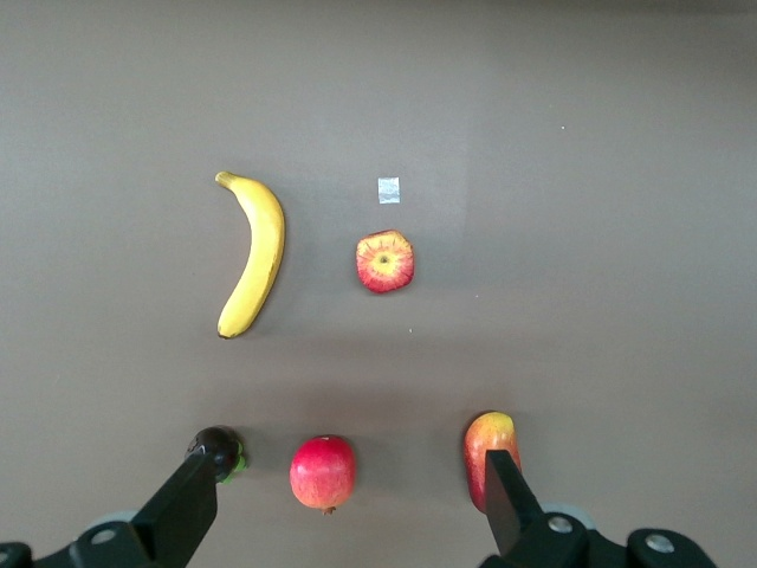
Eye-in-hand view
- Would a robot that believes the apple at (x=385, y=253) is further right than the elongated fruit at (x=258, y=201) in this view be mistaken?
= no
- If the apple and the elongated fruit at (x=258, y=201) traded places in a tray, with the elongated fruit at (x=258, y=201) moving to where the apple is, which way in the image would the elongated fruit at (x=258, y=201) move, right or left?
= right
